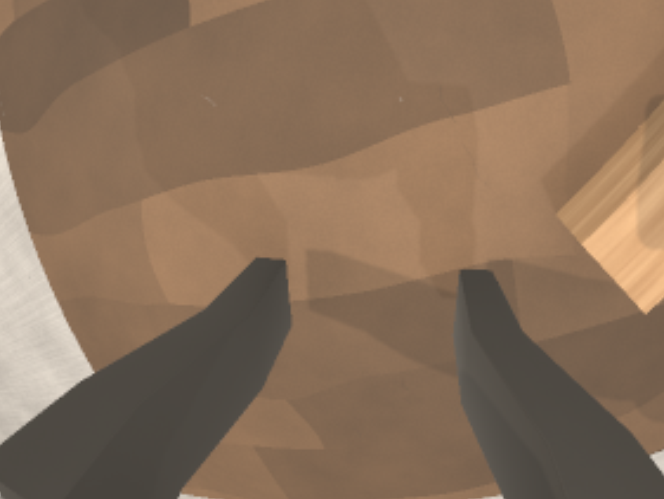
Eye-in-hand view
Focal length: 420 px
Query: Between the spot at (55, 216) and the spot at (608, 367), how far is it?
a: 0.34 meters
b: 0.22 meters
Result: b
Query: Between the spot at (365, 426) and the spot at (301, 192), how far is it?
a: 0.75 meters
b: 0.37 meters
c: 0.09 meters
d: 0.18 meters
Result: c
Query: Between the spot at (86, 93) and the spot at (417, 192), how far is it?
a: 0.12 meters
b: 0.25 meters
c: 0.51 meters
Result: a
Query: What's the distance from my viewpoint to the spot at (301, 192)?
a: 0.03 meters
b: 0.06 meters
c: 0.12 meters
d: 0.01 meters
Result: c
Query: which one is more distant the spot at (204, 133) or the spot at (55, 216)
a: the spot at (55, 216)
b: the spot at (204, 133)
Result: a
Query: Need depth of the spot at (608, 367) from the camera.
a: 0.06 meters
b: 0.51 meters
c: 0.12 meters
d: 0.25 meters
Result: c
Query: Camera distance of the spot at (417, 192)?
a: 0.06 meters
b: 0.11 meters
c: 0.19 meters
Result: b
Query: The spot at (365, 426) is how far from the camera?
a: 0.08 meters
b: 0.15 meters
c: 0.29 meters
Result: b
